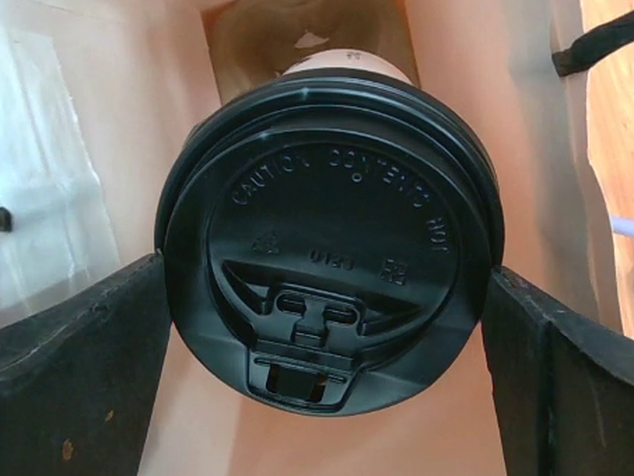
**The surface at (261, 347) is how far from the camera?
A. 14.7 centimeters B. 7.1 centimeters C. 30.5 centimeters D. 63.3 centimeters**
A

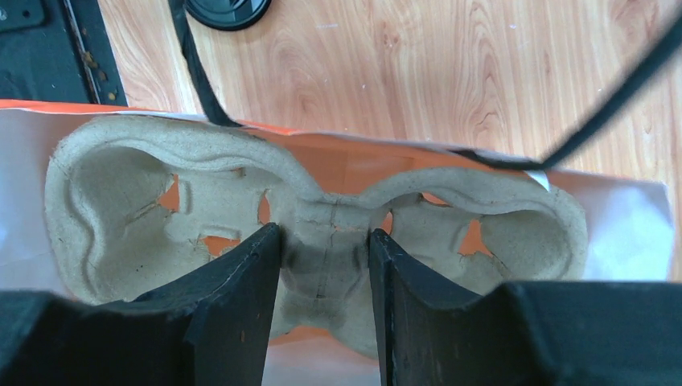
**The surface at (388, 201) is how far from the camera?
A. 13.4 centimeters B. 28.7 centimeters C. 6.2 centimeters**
A

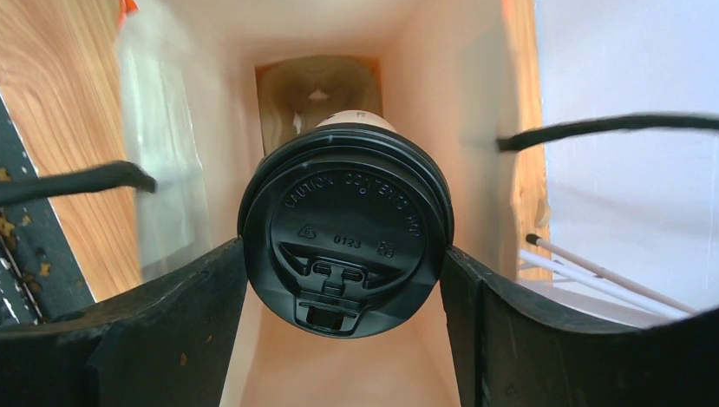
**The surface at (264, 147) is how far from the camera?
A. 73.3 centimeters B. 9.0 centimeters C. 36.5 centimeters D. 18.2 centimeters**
C

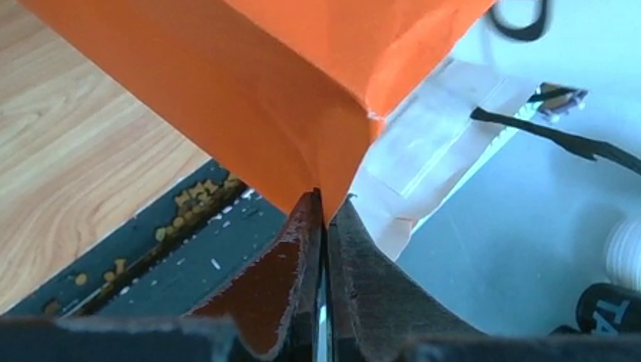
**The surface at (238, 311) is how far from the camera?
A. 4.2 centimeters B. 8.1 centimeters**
B

